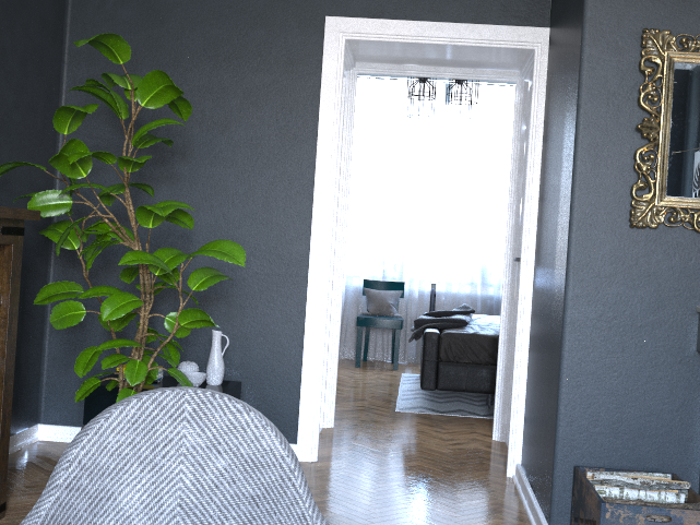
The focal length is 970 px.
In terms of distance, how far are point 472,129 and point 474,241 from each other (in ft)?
3.59

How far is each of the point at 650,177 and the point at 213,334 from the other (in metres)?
2.21

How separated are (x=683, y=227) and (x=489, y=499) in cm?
155

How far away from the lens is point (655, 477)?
3494 mm

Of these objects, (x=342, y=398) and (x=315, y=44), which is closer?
(x=315, y=44)

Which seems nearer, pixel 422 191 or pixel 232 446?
pixel 232 446

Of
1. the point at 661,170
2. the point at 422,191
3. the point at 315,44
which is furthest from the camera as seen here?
the point at 422,191

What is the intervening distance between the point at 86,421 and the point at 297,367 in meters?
1.08

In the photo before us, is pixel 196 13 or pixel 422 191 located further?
pixel 422 191

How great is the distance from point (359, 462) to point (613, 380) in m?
1.70

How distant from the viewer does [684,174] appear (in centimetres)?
371

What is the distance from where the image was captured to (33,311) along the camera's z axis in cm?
491

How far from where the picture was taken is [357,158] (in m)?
9.47

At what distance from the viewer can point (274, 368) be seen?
5003 mm

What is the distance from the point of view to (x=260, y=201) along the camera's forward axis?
5000 mm

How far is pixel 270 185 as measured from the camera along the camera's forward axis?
4.99m

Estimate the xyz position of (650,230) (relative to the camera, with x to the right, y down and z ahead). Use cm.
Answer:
(117, -12, 374)

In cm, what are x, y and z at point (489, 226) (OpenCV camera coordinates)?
(136, -35, 940)

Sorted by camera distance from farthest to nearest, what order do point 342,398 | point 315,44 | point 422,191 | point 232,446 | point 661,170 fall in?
1. point 422,191
2. point 342,398
3. point 315,44
4. point 661,170
5. point 232,446

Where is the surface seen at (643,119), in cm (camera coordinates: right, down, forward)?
(113, -55, 369)

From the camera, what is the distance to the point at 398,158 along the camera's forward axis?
9489 mm

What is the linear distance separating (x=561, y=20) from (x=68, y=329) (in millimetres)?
2921

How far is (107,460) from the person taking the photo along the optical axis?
1.82 m
